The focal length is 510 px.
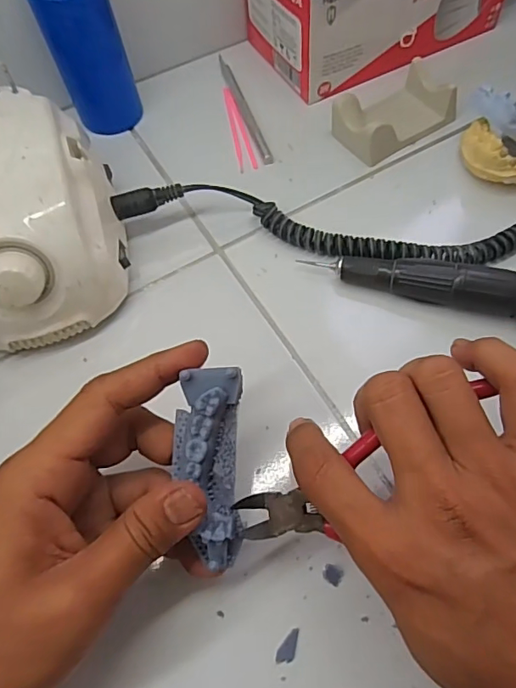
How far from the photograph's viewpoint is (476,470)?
0.185 metres

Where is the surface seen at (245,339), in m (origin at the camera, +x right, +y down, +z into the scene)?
(-0.007, -0.003, 0.325)

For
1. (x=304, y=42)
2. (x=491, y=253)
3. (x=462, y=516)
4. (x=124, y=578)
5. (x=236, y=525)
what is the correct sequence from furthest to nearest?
(x=304, y=42), (x=491, y=253), (x=236, y=525), (x=124, y=578), (x=462, y=516)

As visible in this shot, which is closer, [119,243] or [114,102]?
[119,243]

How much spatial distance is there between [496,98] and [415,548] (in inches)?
12.20

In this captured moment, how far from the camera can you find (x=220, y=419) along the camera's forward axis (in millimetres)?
244

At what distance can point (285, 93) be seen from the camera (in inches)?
16.61

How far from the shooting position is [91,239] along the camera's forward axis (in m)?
0.304

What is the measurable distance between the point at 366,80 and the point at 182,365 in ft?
1.017

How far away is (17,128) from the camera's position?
30.5 cm

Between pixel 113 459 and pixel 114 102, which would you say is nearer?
pixel 113 459

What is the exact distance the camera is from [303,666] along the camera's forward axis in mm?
238

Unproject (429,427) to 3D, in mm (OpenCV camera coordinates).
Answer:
(68, 33, 197)

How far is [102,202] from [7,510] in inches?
7.54

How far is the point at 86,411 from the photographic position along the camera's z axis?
223 mm

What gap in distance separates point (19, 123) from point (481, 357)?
283mm

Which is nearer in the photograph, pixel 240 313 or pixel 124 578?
pixel 124 578

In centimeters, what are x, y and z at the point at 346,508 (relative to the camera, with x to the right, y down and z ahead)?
(3.6, 6.5, 19.9)

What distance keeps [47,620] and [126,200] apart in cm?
24.3

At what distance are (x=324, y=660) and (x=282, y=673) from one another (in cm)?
2.1

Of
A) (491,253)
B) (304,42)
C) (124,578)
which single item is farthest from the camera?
(304,42)

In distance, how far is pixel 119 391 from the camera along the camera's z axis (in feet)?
0.746

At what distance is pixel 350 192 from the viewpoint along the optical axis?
373 millimetres
